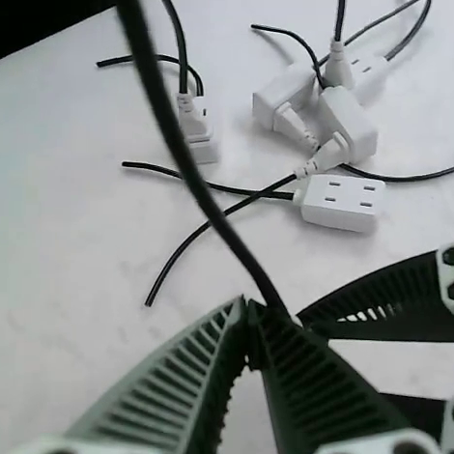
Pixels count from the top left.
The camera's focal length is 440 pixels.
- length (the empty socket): 5.0 cm
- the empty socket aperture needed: 3.0 cm
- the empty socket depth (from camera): 24.5 cm
